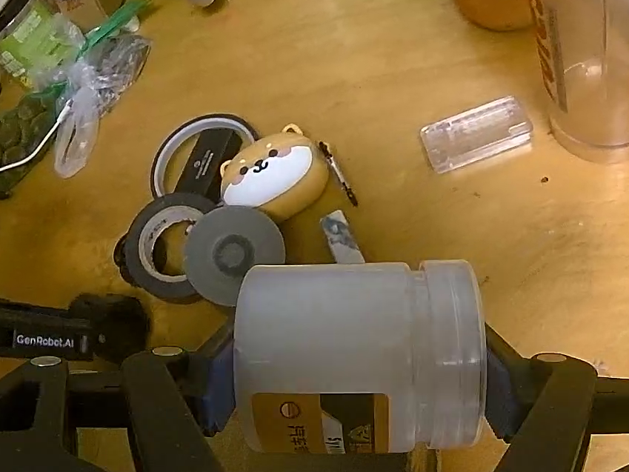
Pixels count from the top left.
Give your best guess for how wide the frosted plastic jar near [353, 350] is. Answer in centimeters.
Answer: 5.4 centimeters
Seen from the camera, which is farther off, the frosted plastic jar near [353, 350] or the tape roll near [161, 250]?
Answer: The tape roll
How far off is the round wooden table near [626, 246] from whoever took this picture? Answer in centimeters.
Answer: 27.9 centimeters
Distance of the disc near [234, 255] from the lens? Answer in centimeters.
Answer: 30.2 centimeters
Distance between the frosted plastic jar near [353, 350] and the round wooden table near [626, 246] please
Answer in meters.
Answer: 0.220 meters
